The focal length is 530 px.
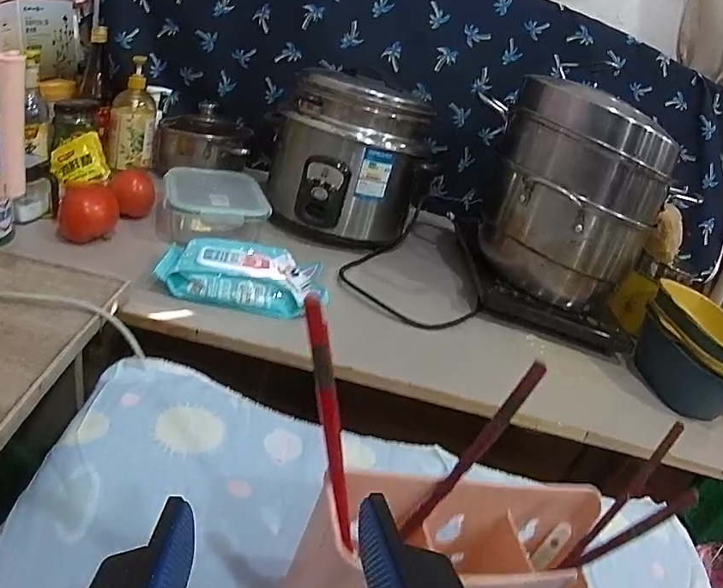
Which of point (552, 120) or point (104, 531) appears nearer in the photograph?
point (104, 531)

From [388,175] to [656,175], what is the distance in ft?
1.329

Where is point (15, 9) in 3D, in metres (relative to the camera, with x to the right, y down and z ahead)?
(-0.566, -0.532, 0.683)

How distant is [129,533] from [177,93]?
967mm

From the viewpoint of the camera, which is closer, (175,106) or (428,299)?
(428,299)

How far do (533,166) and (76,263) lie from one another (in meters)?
0.632

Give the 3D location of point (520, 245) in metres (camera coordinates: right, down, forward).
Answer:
(0.238, -0.077, 0.766)

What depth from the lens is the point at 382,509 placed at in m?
0.109

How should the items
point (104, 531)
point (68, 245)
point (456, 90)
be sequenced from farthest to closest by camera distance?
point (456, 90) > point (68, 245) > point (104, 531)

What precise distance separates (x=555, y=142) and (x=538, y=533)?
55.4 cm

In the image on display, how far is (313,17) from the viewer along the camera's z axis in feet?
3.054

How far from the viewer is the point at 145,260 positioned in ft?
2.103

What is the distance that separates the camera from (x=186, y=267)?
576 millimetres

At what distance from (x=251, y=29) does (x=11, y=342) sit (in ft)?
2.648

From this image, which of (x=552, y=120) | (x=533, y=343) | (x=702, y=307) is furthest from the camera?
(x=702, y=307)

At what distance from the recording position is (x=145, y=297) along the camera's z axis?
1.858 feet

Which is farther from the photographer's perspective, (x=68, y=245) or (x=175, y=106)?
(x=175, y=106)

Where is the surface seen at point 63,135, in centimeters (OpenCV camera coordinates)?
(-47.6, -28.1, 74.6)

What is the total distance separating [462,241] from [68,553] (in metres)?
0.812

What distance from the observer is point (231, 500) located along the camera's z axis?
373 mm

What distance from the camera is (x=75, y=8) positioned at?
0.878m

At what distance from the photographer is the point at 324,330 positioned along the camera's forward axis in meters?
0.223

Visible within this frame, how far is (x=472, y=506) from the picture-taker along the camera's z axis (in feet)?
0.925
